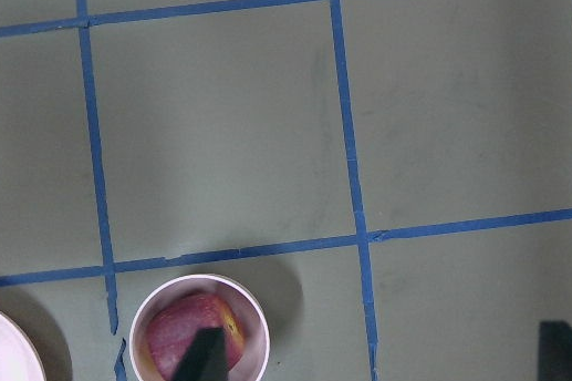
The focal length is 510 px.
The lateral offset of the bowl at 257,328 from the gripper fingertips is 4 in to the left.
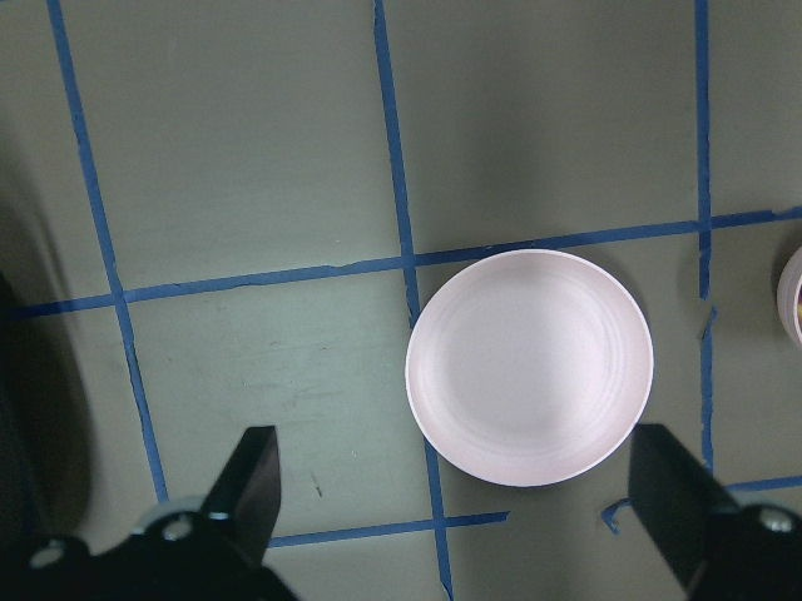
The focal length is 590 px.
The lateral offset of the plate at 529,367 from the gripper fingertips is 3 in to the right.
